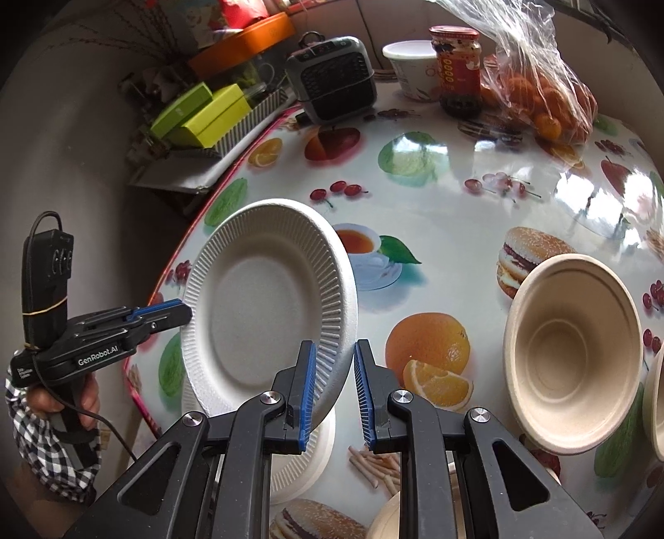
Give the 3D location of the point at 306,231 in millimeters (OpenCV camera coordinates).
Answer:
(-15, -30, 150)

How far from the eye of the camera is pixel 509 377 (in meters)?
0.108

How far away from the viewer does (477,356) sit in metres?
0.162

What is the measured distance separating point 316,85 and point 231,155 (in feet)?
0.826

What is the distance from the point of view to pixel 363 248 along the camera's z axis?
9.22 inches

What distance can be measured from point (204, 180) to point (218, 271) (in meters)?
0.341

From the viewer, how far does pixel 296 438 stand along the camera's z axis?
0.215 feet

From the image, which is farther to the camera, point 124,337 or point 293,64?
point 293,64

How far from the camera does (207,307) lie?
0.193 metres

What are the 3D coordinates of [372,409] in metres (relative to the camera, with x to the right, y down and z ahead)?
(0.013, 0.041, 0.075)

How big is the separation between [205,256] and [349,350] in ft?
0.484

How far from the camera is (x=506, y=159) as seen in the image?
0.721 feet

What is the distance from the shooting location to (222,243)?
192mm

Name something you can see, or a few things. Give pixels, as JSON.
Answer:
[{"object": "beige bowl", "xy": [573, 353]}]

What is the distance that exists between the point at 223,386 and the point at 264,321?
6.2 cm

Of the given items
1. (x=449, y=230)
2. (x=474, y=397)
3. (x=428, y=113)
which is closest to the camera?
(x=474, y=397)

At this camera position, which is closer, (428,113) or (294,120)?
(428,113)

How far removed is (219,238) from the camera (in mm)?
192
